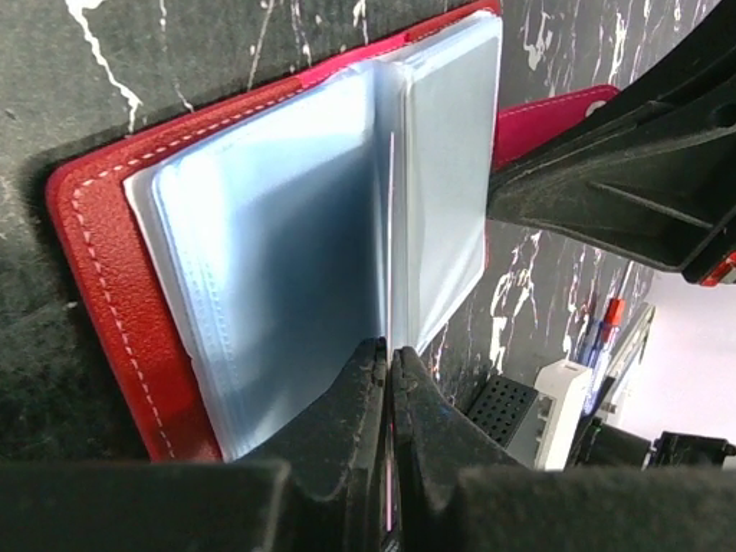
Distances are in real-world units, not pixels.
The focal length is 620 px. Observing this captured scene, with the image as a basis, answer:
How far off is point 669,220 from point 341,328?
13.9cm

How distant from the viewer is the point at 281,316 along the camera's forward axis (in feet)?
0.46

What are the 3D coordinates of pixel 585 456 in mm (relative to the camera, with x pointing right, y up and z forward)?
(213, -176, 593)

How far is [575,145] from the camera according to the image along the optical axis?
0.681 ft

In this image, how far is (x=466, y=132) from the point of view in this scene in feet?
0.61

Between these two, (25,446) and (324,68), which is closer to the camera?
(25,446)

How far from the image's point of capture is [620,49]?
0.35 m

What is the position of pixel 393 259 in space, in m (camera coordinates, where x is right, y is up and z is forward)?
(0.007, 0.005, 0.172)

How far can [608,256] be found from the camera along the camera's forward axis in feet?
1.59

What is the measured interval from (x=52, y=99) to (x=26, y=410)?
51 mm

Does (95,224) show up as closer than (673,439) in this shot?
Yes

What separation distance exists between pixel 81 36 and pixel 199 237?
3.7cm

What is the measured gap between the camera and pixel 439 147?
0.566ft

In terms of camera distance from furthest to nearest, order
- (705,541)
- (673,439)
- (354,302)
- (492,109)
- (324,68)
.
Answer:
1. (673,439)
2. (492,109)
3. (354,302)
4. (324,68)
5. (705,541)

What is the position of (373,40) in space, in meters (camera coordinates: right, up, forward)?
(0.002, 0.059, 0.157)

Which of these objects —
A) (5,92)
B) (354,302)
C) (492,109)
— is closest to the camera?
(5,92)

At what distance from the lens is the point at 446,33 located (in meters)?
0.17

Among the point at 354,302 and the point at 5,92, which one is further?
the point at 354,302

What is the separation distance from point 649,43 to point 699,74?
0.24 meters

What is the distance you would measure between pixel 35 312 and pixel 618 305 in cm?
49.0

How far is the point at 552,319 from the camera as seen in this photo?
1.284 ft

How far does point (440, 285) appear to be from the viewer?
0.20m
